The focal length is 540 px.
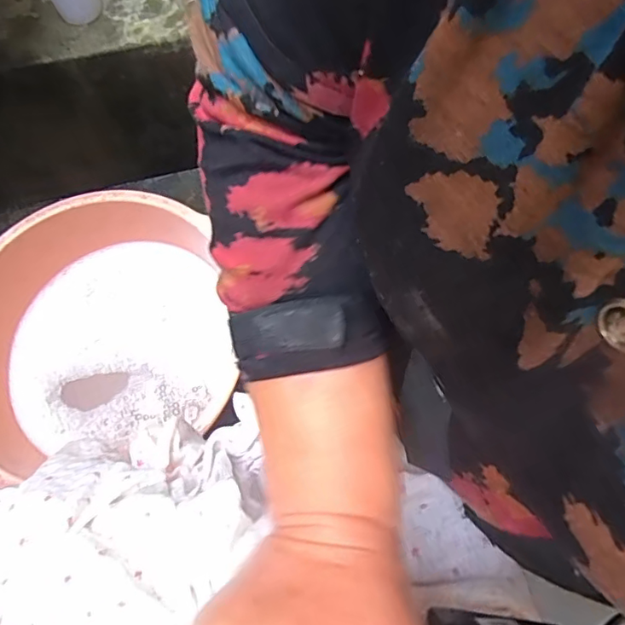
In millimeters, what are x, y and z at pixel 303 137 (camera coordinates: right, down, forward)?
(-4, -84, 244)

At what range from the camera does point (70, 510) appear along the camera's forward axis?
1.307ft

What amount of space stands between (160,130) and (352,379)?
72.2 centimetres

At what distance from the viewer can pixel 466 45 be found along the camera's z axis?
0.141m

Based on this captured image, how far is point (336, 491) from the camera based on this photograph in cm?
25.6

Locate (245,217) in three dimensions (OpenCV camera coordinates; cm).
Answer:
(-3.3, -4.9, 26.3)

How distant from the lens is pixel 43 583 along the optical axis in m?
0.374

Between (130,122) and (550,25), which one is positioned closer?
(550,25)

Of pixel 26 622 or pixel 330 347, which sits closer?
pixel 330 347

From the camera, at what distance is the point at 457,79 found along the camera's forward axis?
0.150 meters

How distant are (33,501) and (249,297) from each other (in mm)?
272

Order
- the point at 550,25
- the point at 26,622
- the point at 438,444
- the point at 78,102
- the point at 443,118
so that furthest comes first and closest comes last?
1. the point at 78,102
2. the point at 26,622
3. the point at 438,444
4. the point at 443,118
5. the point at 550,25

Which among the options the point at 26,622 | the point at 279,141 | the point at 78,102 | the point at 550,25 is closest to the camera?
the point at 550,25

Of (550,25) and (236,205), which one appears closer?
(550,25)

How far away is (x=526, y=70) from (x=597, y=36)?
19 millimetres

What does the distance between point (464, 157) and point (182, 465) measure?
0.389 m

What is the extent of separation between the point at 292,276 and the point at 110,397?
0.577m

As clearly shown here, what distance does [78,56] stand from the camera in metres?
0.700

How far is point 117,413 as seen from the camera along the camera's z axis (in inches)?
29.48

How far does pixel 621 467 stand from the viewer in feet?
0.589

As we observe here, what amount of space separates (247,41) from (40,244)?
594 millimetres

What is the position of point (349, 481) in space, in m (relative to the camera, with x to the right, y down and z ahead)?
(0.017, 0.074, 0.256)

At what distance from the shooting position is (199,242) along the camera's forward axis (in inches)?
30.66
